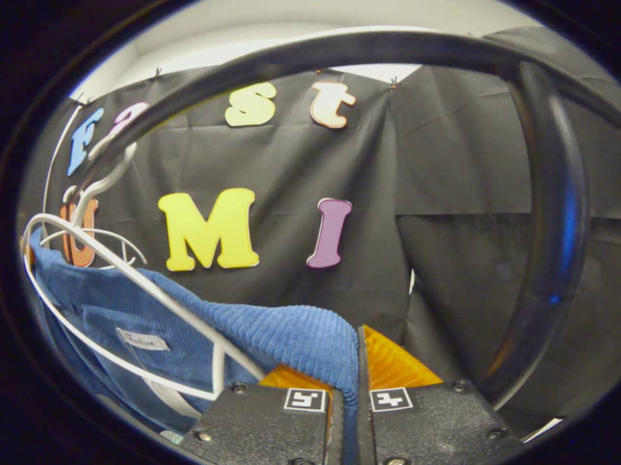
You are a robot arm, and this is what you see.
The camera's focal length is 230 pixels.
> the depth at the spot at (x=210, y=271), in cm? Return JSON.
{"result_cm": 67.6}
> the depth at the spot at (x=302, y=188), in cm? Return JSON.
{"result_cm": 75.9}
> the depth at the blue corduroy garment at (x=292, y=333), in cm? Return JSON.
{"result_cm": 10.8}
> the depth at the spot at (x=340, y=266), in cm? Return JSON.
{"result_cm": 79.5}
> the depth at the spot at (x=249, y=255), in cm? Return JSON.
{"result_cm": 71.2}
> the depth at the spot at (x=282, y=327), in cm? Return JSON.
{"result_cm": 11.1}
